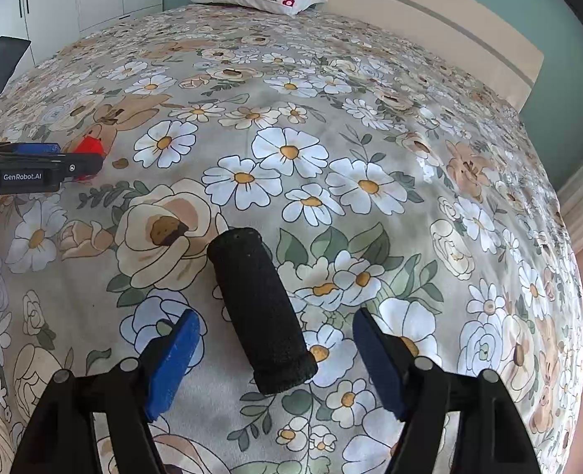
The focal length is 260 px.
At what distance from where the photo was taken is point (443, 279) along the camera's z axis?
18.7 cm

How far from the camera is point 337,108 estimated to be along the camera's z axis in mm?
308

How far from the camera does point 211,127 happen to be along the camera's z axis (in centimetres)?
23.2

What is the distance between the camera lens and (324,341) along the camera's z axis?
0.472 ft

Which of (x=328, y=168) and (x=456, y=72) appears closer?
(x=328, y=168)

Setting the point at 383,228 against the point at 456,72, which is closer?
the point at 383,228

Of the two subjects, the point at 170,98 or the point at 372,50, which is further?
the point at 372,50

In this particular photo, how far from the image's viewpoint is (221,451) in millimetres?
98

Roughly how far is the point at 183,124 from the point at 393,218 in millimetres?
224

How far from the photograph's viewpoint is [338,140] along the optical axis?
10.34 inches

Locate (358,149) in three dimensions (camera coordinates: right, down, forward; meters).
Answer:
(0.074, -0.096, 0.262)

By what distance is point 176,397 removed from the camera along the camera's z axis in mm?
108

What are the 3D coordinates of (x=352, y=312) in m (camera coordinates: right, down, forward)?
(0.040, 0.048, 0.157)

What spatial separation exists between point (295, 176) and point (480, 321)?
211mm

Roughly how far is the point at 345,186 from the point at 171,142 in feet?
0.549

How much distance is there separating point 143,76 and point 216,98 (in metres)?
0.174

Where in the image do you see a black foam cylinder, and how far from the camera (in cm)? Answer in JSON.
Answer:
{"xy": [260, 309], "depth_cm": 11.5}

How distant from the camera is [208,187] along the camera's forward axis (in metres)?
0.189

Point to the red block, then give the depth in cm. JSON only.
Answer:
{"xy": [88, 145], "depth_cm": 18.0}
